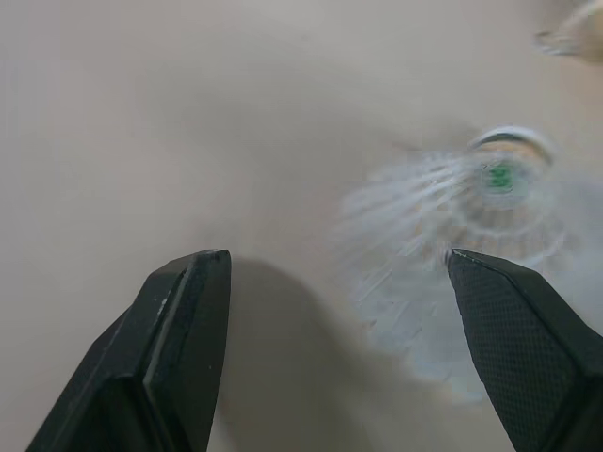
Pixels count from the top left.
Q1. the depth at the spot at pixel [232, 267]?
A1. 107 millimeters

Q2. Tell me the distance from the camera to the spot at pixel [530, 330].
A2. 67 millimeters

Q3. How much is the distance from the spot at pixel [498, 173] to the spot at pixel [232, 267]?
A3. 97 millimeters

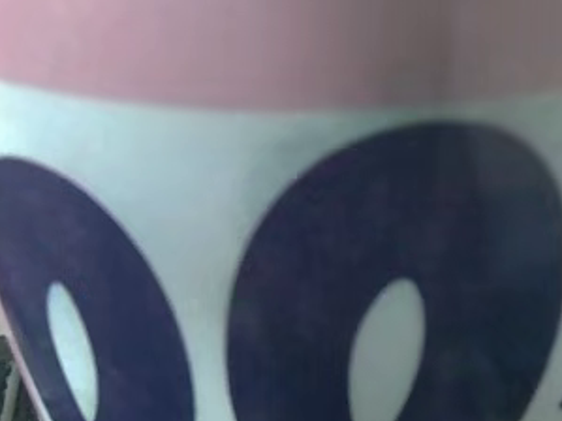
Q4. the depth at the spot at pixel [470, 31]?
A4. 39 millimeters

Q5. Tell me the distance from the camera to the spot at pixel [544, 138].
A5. 43 millimeters

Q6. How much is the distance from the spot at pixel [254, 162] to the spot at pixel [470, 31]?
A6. 14 millimeters

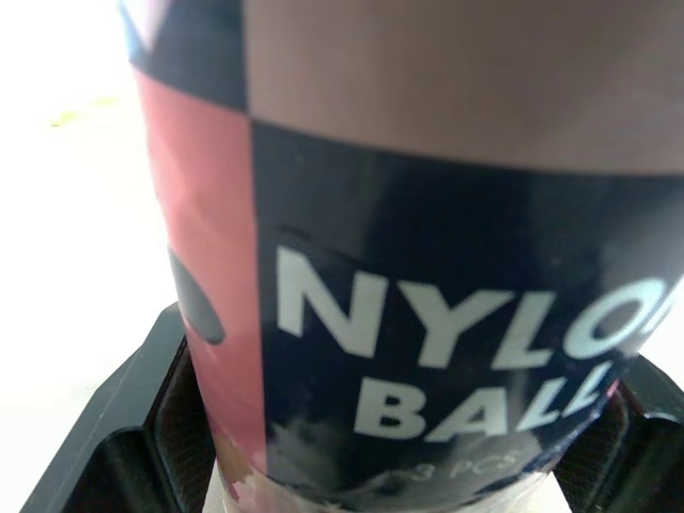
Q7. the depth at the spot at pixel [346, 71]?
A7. 31 millimeters

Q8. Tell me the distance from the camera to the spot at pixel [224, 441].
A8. 61 millimeters

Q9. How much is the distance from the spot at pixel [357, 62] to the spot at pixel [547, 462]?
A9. 59 millimeters

